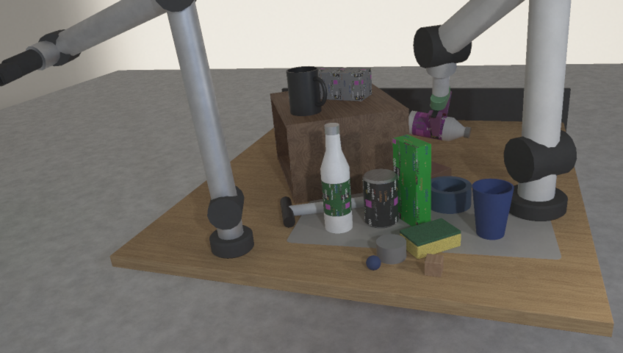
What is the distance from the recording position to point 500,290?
0.896 metres

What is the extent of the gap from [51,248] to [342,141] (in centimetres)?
180.5

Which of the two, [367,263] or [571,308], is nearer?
[571,308]

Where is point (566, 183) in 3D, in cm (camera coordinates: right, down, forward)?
(60.5, 1.7, 125.8)

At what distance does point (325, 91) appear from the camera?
1221mm

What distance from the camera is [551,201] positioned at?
43.48 inches

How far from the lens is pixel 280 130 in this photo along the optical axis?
153.5cm

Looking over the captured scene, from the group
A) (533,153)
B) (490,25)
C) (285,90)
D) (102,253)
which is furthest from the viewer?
(102,253)

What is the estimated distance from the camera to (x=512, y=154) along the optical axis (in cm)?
110.7

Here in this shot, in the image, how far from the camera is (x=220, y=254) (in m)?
1.064

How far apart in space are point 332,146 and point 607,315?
0.555 meters

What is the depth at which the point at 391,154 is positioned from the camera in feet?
4.194

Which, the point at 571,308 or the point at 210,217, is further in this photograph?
the point at 210,217

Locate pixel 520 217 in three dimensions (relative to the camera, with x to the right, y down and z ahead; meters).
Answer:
(0.440, 0.086, 1.114)

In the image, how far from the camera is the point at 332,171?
42.19 inches

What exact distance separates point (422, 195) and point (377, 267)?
20.3 centimetres

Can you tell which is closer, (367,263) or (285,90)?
(367,263)

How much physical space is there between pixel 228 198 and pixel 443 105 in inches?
25.50

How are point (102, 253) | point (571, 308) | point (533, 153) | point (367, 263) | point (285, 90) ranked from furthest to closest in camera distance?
point (102, 253), point (285, 90), point (533, 153), point (367, 263), point (571, 308)

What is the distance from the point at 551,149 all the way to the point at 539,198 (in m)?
0.108

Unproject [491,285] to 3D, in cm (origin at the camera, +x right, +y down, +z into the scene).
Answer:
(31.1, 18.8, 91.1)

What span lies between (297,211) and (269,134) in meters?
0.652

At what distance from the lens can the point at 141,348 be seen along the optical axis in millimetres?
1751
